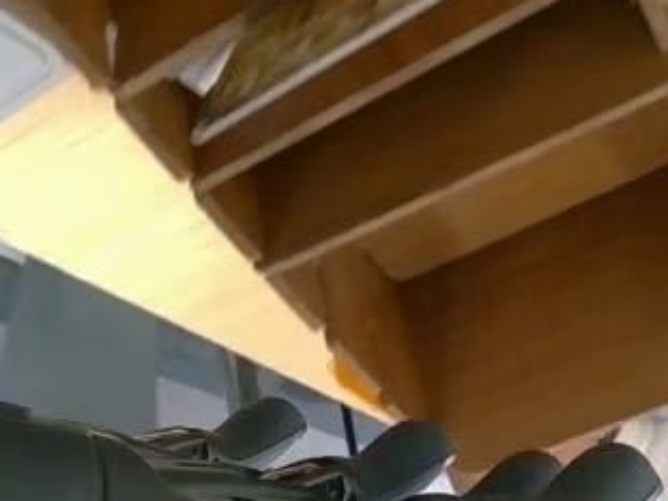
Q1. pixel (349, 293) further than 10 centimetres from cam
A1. Yes.

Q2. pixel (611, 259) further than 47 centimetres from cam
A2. No.

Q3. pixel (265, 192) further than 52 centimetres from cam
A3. No.

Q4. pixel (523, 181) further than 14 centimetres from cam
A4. Yes.

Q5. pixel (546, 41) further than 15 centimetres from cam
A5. Yes.

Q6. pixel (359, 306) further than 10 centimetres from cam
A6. Yes.

